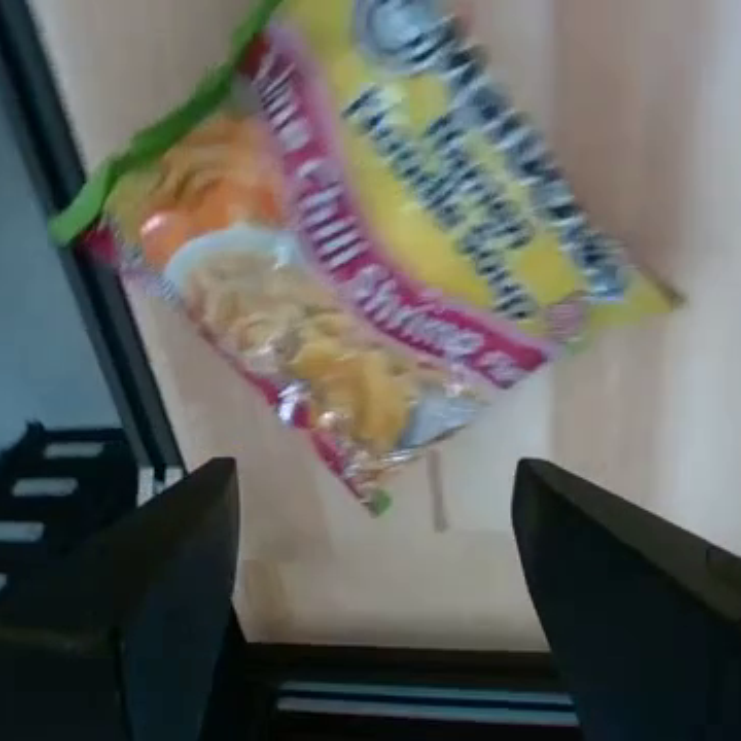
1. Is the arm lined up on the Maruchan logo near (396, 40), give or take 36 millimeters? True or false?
false
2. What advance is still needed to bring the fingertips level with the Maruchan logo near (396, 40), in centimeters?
7 centimeters more.
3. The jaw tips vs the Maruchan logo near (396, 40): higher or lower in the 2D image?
In the 2D image, the jaw tips appear lower than the Maruchan logo near (396, 40).
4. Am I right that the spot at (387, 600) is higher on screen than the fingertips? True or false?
False.
